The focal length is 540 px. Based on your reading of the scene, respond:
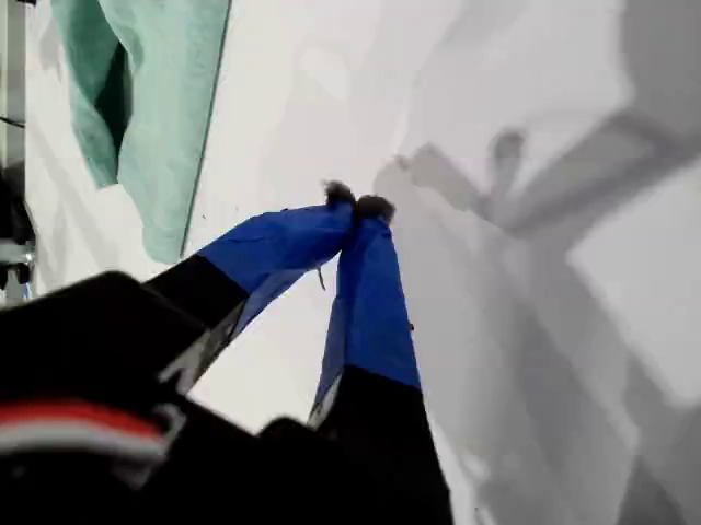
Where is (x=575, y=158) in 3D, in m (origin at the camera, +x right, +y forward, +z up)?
(0.059, 0.139, 0.027)

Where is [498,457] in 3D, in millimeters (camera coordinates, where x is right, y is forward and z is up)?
(47, 169, -61)

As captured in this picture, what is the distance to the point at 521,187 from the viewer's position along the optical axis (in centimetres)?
15.1

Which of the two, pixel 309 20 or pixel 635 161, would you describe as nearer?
pixel 635 161

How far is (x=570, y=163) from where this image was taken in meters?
0.140

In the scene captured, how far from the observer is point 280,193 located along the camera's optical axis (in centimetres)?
22.3

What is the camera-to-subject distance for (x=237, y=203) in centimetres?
24.9

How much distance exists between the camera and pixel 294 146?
0.694 ft

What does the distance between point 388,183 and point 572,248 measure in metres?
0.064

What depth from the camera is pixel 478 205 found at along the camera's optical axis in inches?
6.33

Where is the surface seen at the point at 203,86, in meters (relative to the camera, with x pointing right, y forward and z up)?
(-0.067, 0.252, 0.082)

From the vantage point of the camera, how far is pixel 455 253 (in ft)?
0.554

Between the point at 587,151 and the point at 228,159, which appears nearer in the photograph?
the point at 587,151

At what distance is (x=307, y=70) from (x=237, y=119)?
2.04 inches

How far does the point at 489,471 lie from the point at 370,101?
0.127m

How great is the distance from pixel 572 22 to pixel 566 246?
0.056m

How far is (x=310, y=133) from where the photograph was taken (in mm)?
203

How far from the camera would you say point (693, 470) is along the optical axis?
13.0cm

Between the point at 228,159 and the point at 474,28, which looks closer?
the point at 474,28

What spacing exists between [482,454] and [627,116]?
109mm

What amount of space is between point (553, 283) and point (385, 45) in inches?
3.53
